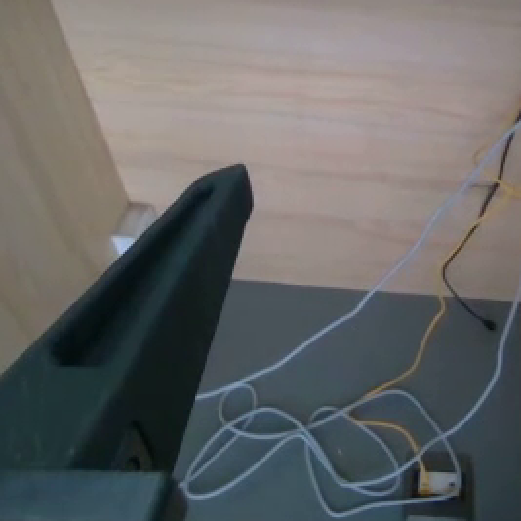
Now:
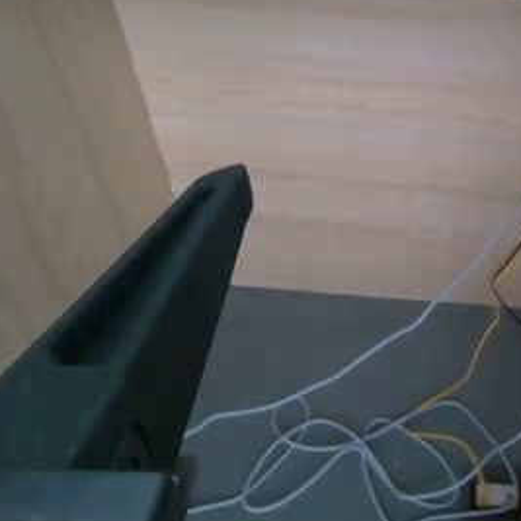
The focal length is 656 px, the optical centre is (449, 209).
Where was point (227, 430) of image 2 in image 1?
hidden
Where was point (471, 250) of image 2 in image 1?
[419, 240]
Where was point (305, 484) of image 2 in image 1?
[247, 471]
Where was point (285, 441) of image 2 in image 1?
[230, 429]
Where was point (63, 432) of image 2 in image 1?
on the gripper
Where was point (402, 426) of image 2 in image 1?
[348, 414]
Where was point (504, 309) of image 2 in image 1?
[454, 299]
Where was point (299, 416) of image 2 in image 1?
[246, 404]
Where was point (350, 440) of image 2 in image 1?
[295, 427]
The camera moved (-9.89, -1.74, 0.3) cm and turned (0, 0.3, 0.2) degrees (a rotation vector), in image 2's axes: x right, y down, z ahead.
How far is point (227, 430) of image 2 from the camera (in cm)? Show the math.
Same point in image 1: hidden, so can't triangulate
Estimated depth: about 110.7 cm
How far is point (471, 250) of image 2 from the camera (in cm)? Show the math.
Same point in image 1: (419, 240)
Lens distortion: small
Corrected for the turn = (419, 240) rotated by (0, -0.3, -0.2) degrees = (416, 240)
Disparity in x = 416 - 471 = -55 px
Pixels from centre = 416 - 449 = -33 px
Depth = (focal length * move right - pixels from centre * move ahead) / disparity = (656 * (-9.89) - (-33) * 0.3) / (-55) = (-6487.84 - (-9.9)) / (-55) = -6477.94 / (-55) = 117.8 cm
